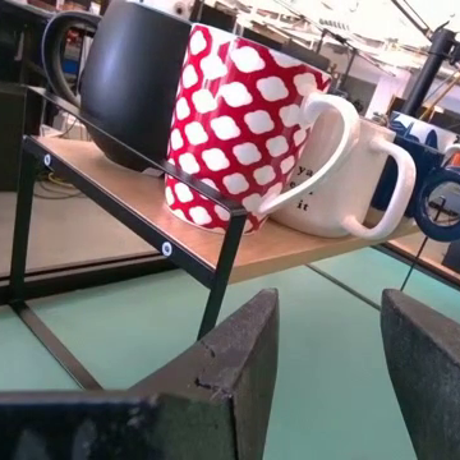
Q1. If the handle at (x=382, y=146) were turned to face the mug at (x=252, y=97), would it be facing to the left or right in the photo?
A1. Left

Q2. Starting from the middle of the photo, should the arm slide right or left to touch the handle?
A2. Right

